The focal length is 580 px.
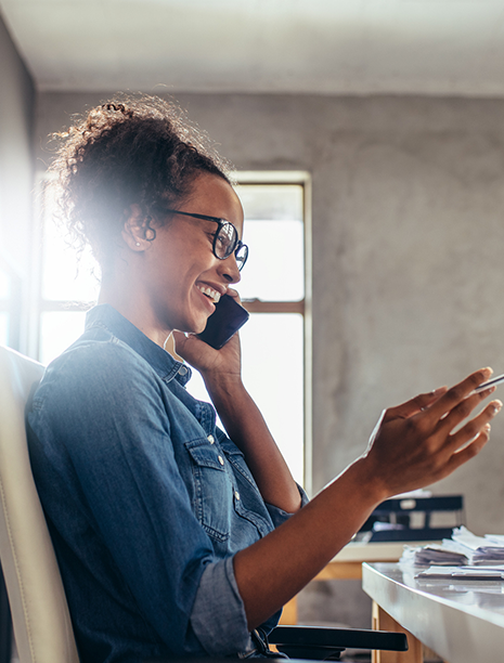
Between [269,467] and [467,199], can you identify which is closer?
[269,467]

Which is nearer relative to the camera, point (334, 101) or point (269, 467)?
point (269, 467)

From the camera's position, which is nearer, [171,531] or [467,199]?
[171,531]

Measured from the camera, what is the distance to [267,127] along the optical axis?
333cm

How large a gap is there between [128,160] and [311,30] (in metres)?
2.40

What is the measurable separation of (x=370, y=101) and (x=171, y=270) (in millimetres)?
2874

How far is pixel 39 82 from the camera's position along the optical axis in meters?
3.28

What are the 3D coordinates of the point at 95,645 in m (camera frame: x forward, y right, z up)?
(0.67, -0.18, -0.37)

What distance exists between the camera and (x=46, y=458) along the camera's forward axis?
68cm

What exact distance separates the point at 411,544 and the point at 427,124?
2.35 metres

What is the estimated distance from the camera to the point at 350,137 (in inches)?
131

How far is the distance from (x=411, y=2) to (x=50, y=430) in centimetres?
287

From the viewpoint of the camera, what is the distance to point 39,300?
322cm

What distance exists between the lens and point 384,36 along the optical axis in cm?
299

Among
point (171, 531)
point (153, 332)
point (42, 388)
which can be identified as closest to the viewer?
point (171, 531)

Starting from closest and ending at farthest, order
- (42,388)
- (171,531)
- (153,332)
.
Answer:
(171,531) < (42,388) < (153,332)

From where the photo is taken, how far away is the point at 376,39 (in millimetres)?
3021

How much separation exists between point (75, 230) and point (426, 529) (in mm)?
1908

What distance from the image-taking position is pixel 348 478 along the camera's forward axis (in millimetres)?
664

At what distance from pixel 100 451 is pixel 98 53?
3.03 m

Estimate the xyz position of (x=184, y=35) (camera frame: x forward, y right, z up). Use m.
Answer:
(2.95, -0.34, 1.52)

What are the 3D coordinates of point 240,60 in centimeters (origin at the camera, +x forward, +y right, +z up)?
(316, -7, 149)

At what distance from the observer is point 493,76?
10.9ft
